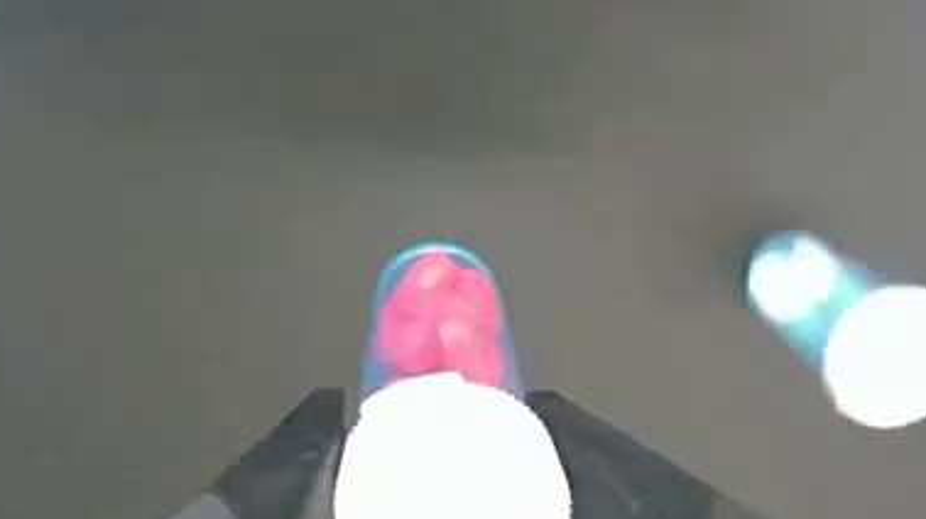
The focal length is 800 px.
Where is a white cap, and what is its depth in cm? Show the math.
Location: (451, 488)
Endpoints: (334, 495), (569, 495)
Apparent size = 569 − 334 = 235 px
True size ≈ 2.4 cm
Distance from the camera = focal length × true size / apparent size = 800 × 2.4 / 235 = 8.2 cm
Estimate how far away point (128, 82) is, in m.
0.230
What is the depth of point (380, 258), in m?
0.240
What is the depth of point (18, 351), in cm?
26.5
